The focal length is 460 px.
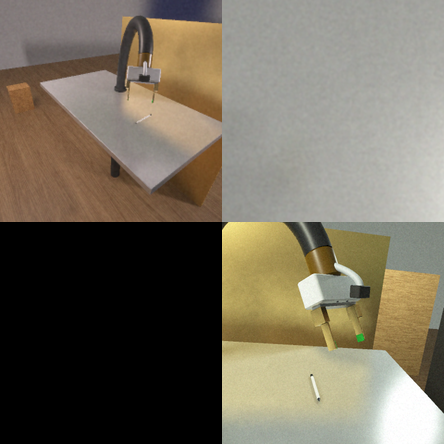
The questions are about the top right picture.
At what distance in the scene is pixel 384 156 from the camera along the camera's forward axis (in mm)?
261

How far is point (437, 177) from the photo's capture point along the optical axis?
0.874ft

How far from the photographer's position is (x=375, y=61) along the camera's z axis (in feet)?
0.858

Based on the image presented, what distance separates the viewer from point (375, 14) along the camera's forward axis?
0.861ft

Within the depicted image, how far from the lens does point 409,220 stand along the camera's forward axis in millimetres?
262
